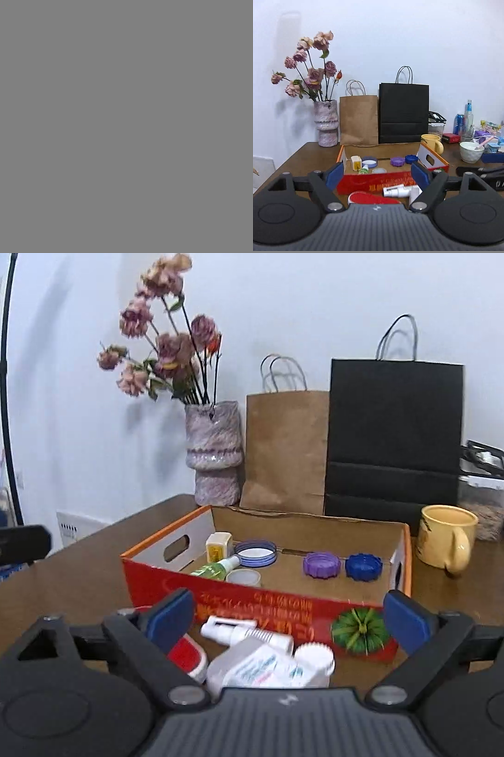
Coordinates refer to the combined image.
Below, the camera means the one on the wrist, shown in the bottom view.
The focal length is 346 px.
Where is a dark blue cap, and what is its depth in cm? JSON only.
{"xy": [363, 567], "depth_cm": 47.9}
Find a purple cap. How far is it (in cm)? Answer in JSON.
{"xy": [322, 564], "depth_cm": 48.4}
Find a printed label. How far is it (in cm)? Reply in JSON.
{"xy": [262, 670], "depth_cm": 25.8}
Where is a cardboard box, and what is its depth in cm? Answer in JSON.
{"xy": [269, 607], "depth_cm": 33.5}
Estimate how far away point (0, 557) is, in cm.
12.0
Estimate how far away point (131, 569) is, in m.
0.384
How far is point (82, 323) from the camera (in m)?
0.927
